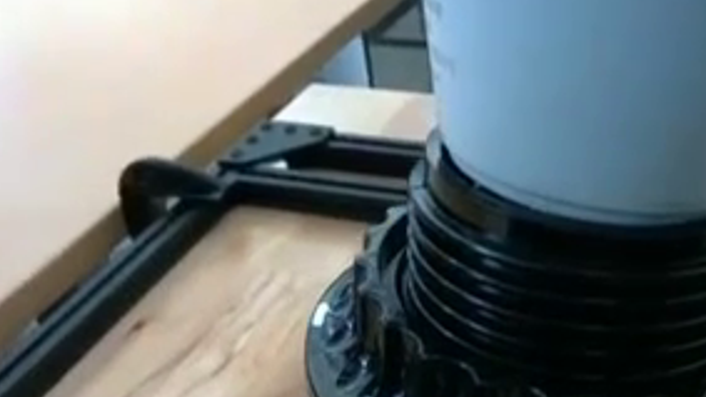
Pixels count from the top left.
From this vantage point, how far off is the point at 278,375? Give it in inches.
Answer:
16.5 inches
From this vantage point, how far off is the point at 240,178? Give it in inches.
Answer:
21.9 inches
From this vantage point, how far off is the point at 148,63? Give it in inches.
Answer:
30.9 inches
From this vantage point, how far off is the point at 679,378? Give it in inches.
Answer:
2.6 inches
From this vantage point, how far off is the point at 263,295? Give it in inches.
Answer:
18.8 inches
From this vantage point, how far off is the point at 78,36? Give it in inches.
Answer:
34.4 inches
